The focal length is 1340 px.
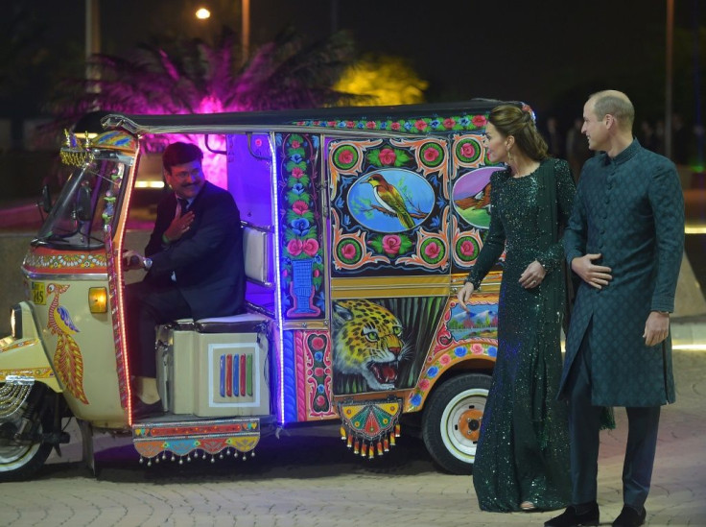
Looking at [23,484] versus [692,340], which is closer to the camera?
[23,484]

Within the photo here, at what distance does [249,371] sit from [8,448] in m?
1.44

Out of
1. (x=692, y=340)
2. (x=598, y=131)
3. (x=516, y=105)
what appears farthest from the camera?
(x=692, y=340)

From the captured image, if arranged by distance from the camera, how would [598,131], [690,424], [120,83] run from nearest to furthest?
[598,131]
[690,424]
[120,83]

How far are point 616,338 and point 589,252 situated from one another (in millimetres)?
424

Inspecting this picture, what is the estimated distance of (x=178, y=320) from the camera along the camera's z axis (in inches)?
303

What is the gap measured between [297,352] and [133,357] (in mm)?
942

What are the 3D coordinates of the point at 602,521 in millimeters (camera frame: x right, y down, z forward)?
(1165, 1203, 6242)

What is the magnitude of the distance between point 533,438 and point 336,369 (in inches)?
56.4

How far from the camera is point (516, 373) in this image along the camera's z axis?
21.1ft

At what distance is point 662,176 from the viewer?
5.71 meters

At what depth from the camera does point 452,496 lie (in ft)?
23.3

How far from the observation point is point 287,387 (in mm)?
7449

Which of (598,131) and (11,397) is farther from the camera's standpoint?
(11,397)

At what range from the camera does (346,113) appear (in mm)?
7422

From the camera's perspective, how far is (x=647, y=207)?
18.9 ft

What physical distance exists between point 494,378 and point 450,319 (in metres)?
1.10

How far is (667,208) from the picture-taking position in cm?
567

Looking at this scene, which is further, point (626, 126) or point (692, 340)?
point (692, 340)

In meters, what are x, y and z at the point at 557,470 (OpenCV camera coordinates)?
(0.99, 1.00, 6.49)

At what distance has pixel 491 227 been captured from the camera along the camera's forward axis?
262 inches

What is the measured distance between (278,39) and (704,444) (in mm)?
16895

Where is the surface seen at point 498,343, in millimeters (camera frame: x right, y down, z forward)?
(718, 393, 6613)
